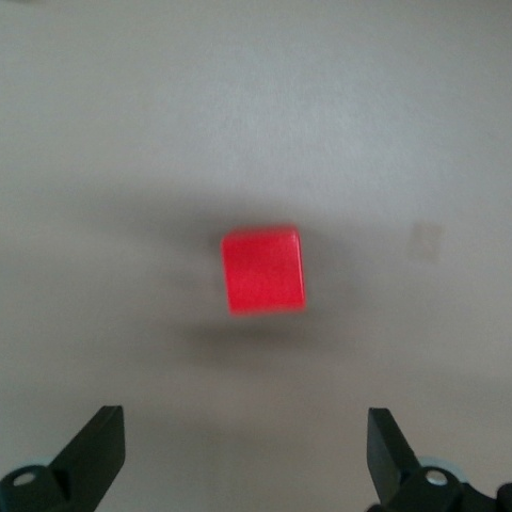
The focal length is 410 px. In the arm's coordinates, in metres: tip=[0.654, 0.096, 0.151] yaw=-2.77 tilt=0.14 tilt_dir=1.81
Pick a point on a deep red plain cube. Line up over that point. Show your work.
Deep red plain cube: pixel (261, 256)
Going straight down, the gripper lands at: (260, 317)
Gap right in the picture ≈ 0.002 m
Gap up in the picture ≈ 0.041 m
Picture right, in the arm's axes = (cos(yaw), sin(yaw)) = (cos(-2.77), sin(-2.77)) = (-0.932, -0.363)
Picture up, in the arm's axes = (-sin(yaw), cos(yaw)) = (0.363, -0.932)
Move = gap right · picture right + gap up · picture up = 0.002 · (-0.932, -0.363) + 0.041 · (0.363, -0.932) = (0.013, -0.039) m
Target = tip + move = (0.654, 0.096) + (0.013, -0.039) = (0.667, 0.057) m
Length of the move = √(0.013² + (-0.039)²) = 0.041 m
Lined up before the move (within 0.02 m)? 0.041 ≥ 0.02, so no
